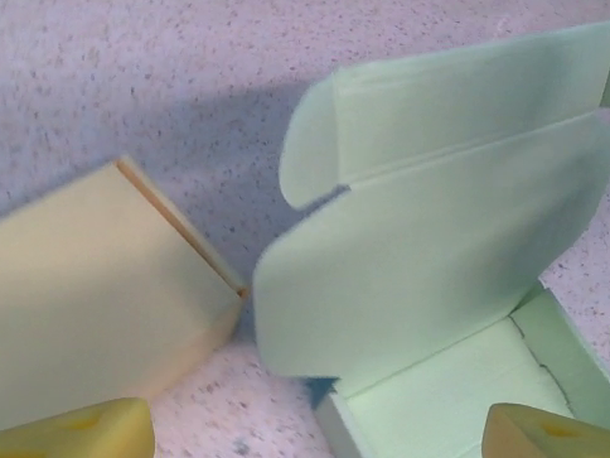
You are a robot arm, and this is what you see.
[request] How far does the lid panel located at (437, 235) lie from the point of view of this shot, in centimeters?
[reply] 20.8
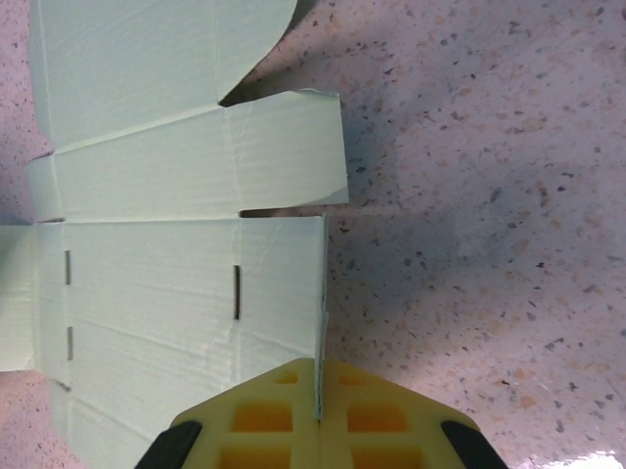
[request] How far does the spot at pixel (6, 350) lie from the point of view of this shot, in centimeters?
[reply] 25.7
